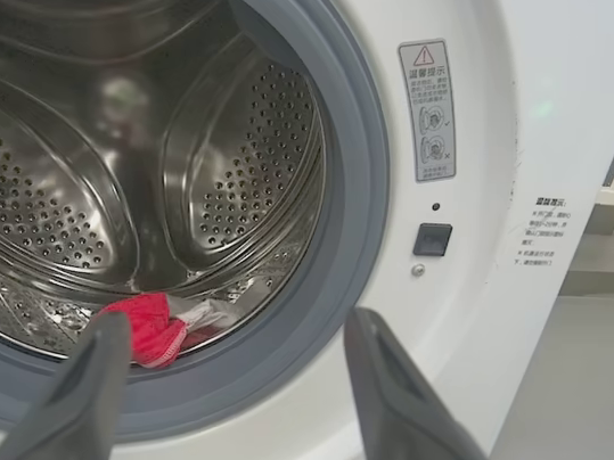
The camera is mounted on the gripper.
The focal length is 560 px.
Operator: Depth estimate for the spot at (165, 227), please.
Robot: Roughly 67 centimeters from the viewpoint.
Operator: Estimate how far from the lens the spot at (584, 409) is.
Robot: Around 99 centimeters.
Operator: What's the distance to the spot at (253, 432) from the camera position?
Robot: Somewhere near 39 centimeters.
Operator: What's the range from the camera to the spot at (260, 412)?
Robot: Looks like 38 centimeters.
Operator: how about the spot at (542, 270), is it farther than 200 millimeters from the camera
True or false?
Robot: true
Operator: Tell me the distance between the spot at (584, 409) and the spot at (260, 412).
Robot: ~80 centimeters
